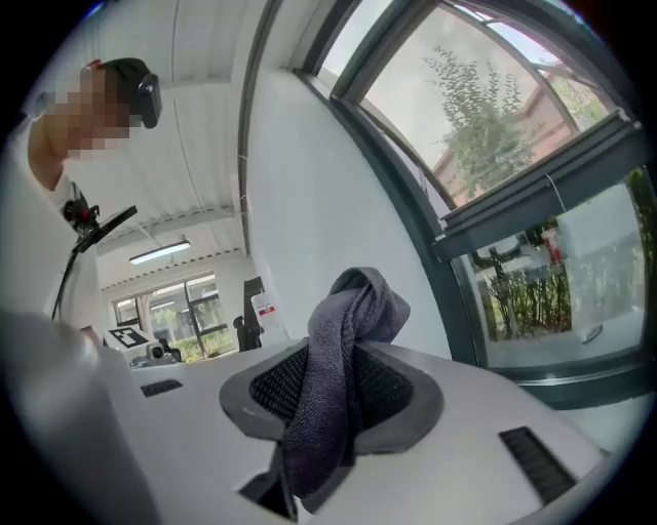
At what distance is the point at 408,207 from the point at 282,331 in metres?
1.777

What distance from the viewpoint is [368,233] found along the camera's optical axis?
423 mm

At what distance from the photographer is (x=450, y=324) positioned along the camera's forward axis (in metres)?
0.388

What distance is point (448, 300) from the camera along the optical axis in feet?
1.326

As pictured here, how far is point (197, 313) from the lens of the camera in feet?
10.500

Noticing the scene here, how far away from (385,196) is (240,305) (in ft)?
13.105

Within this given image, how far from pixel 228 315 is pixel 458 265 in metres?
4.275

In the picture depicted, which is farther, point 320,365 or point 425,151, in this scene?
point 425,151

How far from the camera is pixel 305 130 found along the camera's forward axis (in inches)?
20.98

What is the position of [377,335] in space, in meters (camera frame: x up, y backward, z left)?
(-0.054, -0.108, -0.034)

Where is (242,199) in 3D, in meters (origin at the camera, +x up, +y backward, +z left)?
(0.967, -2.003, 1.310)

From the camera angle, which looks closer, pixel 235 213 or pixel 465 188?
pixel 465 188

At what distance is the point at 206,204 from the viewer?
1912 mm

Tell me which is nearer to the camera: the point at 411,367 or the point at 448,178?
the point at 411,367

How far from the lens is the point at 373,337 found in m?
0.107

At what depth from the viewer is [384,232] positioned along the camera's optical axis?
1.349ft

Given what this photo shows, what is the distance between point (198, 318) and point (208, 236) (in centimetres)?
226.1
